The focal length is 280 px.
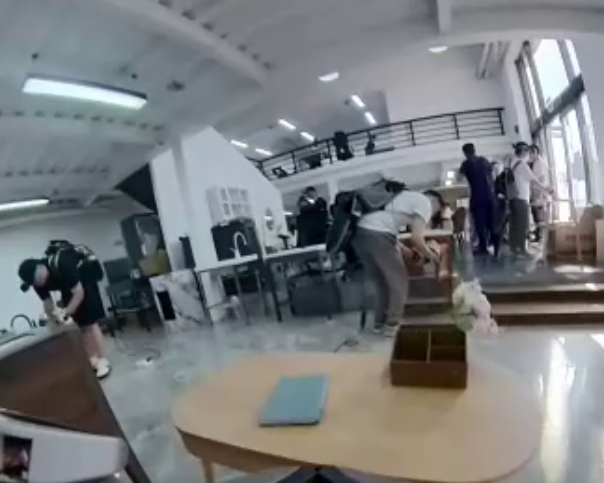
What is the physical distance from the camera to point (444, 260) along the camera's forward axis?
2327mm

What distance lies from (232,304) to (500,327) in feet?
10.235

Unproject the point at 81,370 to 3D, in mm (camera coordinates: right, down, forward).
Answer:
(-766, 381, 749)

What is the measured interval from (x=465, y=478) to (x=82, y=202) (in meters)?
6.724

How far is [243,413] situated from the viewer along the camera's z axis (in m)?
0.615

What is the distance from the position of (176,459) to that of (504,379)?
1357 millimetres

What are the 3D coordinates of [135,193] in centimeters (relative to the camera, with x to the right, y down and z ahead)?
(-300.7, -100.5, 490.2)

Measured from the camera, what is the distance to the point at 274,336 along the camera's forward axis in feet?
8.648

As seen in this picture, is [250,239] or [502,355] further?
[250,239]

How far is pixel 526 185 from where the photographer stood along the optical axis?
3244 millimetres

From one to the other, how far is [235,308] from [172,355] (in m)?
1.176

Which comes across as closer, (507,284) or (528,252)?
(507,284)

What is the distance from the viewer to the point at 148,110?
320.2 cm

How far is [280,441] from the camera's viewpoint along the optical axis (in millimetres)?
480

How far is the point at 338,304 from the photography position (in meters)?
3.108

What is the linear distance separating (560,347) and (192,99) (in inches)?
166.47

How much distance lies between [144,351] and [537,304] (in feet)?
13.192

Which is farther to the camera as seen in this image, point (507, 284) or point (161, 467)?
point (507, 284)

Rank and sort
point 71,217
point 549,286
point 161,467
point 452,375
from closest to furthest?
point 452,375 → point 161,467 → point 549,286 → point 71,217

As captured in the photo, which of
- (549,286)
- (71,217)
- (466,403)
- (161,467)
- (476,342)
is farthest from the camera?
(71,217)

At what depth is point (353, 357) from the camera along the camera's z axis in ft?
2.744

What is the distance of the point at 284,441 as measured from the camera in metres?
0.478

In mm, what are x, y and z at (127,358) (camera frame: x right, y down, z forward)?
(-2001, 1201, 2689)
